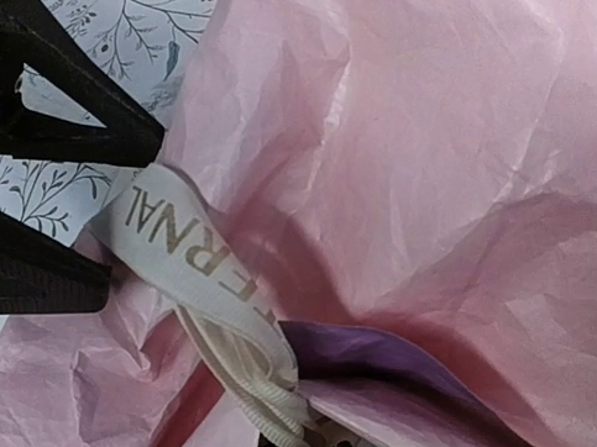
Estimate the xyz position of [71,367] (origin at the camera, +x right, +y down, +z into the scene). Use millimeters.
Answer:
(-62, 38, 98)

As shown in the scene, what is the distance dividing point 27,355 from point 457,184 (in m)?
0.12

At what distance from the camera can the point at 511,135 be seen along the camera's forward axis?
71 millimetres

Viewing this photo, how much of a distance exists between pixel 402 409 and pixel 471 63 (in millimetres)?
72

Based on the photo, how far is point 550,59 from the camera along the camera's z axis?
6.6cm

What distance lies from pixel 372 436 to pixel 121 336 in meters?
0.07

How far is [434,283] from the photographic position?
8.4 centimetres

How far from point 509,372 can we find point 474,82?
0.06 m

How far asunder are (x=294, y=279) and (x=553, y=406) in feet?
0.22

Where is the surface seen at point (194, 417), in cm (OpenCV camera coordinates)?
(-2.5, 4.7, 9.3)

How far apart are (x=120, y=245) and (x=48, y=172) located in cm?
16.6

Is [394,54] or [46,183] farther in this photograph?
[46,183]

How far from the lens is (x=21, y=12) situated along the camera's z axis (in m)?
0.09

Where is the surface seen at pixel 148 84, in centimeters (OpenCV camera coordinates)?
(-8.7, -8.2, 22.7)

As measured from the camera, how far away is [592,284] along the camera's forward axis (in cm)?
6.5

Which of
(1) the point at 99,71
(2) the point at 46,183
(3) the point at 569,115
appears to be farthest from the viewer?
(2) the point at 46,183

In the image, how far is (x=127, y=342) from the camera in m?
0.10

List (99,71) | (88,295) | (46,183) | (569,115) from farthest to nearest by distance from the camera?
(46,183), (99,71), (88,295), (569,115)

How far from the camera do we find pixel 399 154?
0.289 feet

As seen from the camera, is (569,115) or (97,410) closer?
(569,115)

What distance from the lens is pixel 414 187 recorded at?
8.5 cm

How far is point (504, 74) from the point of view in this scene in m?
0.07

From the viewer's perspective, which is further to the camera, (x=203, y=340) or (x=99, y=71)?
(x=99, y=71)
